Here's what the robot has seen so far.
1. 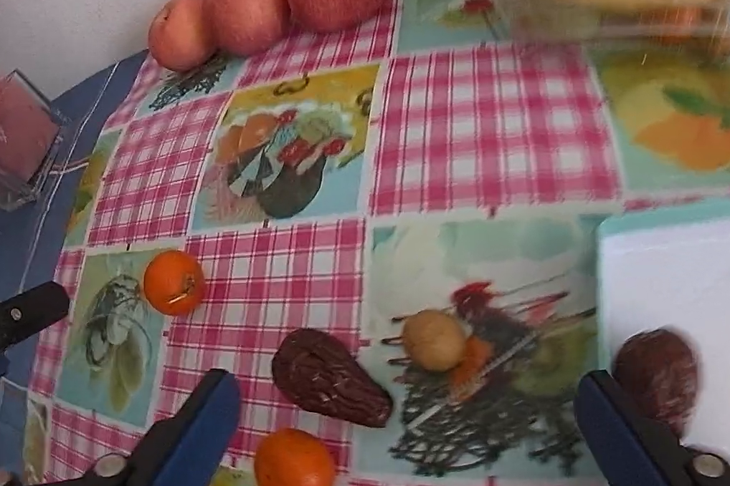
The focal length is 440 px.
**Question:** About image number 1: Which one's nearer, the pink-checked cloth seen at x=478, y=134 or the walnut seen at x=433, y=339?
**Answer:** The walnut

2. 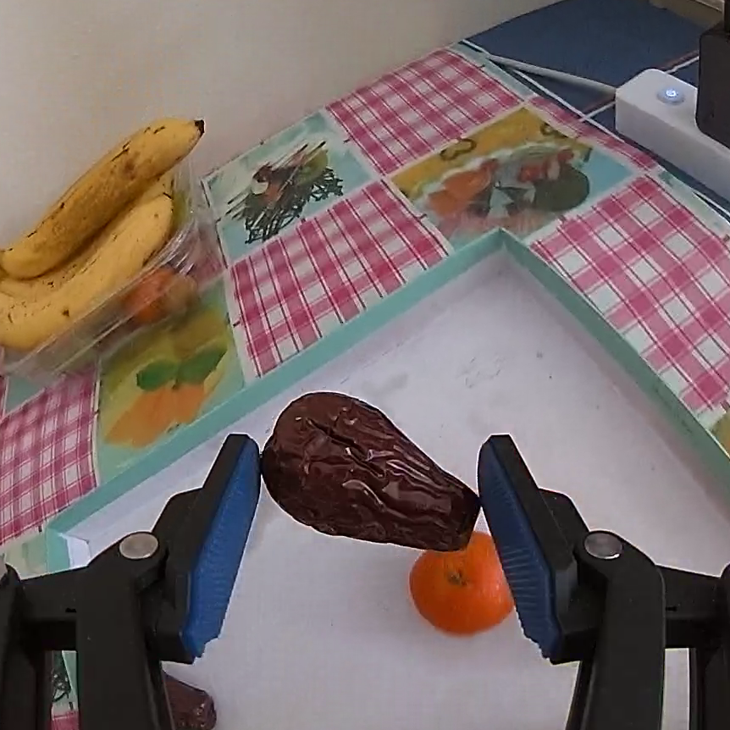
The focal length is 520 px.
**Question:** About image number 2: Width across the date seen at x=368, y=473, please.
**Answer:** 2.8 centimetres

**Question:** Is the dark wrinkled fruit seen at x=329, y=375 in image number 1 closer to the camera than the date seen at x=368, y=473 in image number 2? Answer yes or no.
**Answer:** No

